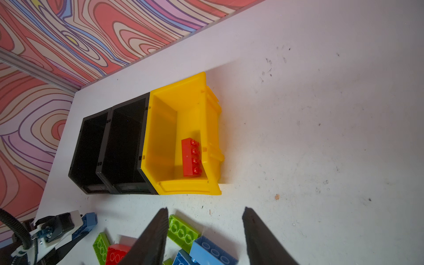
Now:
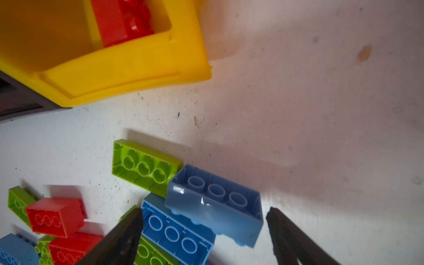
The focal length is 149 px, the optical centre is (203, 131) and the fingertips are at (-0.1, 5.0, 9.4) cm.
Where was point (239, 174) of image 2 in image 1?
[228, 247]
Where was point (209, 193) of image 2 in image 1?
[211, 253]
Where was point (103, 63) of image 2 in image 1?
[182, 184]
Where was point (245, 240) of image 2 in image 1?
out of view
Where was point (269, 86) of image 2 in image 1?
[242, 202]
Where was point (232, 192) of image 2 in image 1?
[222, 255]
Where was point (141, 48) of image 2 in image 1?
[196, 182]
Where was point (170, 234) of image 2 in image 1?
out of view
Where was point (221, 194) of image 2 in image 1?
[217, 255]
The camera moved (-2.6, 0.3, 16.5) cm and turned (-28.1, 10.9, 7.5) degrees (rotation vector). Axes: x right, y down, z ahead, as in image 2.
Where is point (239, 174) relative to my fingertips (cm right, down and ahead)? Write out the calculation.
Match in image 1: (228, 247)
Lens distortion: small
Without the rotation = (228, 247) rotated by (28.1, -10.9, -7.5) degrees = (204, 154)
Shift in x = 204 - 239 = -35 px
Pixels from centre = 204 - 203 = 1 px
Depth = (focal length · move right - pixels from centre · move ahead) / shift = (149 · (-2.6) - 1 · 16.5) / (-35) = (-387.4 - 16.5) / (-35) = -403.9 / (-35) = 11.5 cm
Right of the camera ≈ 2.8 cm
Down from the camera ≈ 3.1 cm
From the fingertips = (right, down, depth) - fingertips = (2.8, 3.1, 11.5) - (-0.1, 5.0, 9.4) = (2.9, -1.9, 2.1) cm
If I closed now, would that point be between the fingertips? no
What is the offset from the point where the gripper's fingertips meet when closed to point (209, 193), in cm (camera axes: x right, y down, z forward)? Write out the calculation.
Match in image 1: (211, 253)
Lens distortion: small, but non-square pixels can throw off triangulation
Estimated depth ≈ 10.6 cm
Right of the camera ≈ 0.4 cm
Down from the camera ≈ 4.1 cm
From the fingertips = (right, down, depth) - fingertips = (0.4, 4.1, 10.6) - (-0.1, 5.0, 9.4) = (0.5, -0.9, 1.2) cm
If I closed now, would that point be between the fingertips? maybe
